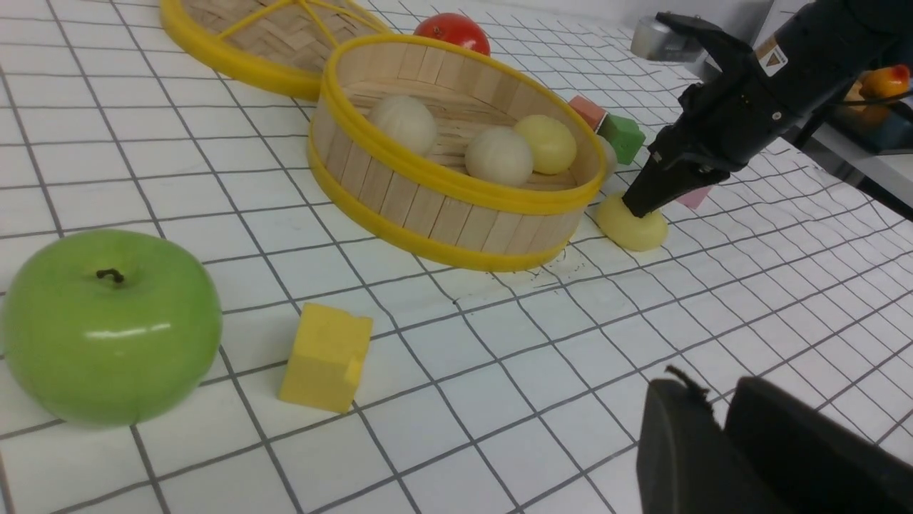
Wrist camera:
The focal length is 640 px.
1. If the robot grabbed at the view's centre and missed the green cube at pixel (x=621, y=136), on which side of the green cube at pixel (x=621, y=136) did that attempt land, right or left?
left
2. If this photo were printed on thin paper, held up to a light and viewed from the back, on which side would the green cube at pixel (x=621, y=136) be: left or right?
left
